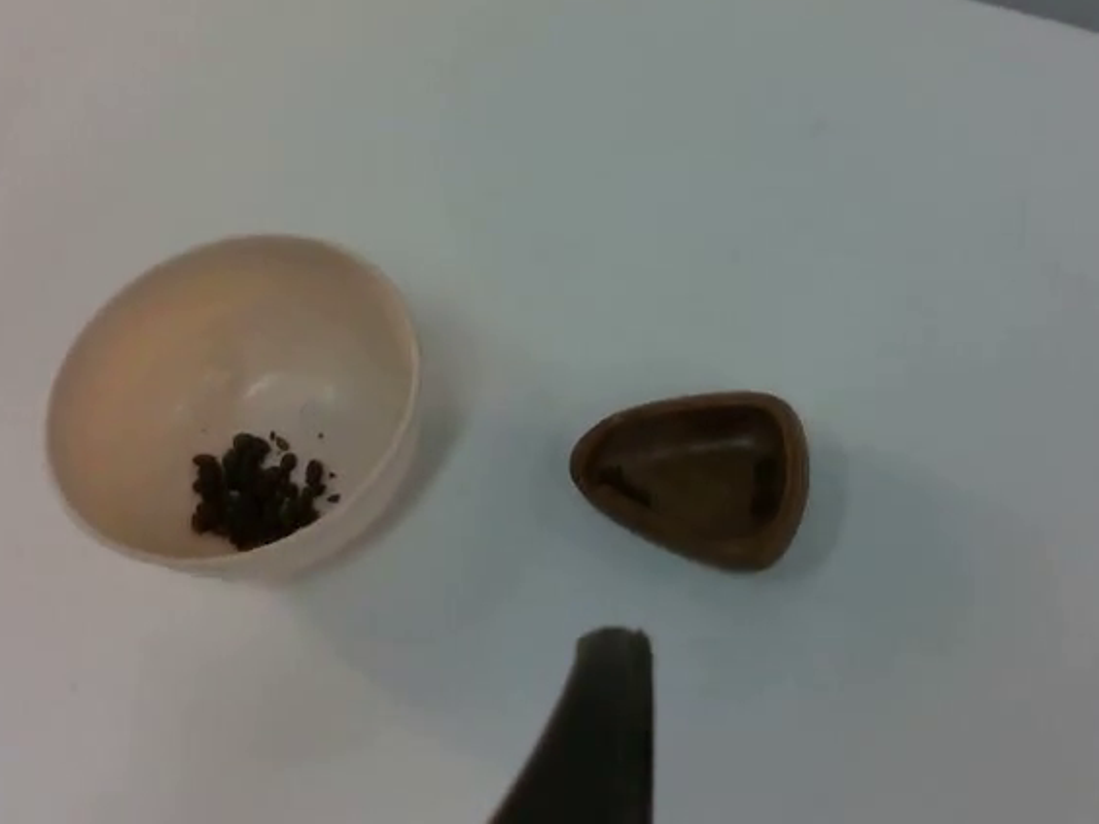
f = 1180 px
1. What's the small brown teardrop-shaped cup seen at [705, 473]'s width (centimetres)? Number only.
9.2
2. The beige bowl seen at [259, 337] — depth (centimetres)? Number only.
52.2
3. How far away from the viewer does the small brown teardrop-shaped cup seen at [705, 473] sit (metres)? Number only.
0.487
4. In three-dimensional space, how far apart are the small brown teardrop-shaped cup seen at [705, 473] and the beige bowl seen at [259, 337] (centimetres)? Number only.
20.4
